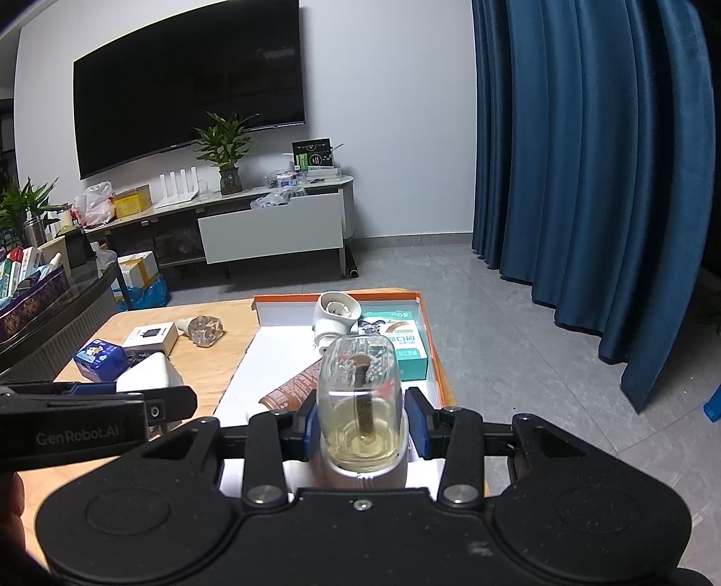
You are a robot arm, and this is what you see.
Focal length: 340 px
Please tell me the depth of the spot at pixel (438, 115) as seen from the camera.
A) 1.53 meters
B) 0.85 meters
A
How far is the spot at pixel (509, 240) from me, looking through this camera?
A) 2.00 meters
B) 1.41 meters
B
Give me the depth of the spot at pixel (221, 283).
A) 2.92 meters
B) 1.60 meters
B
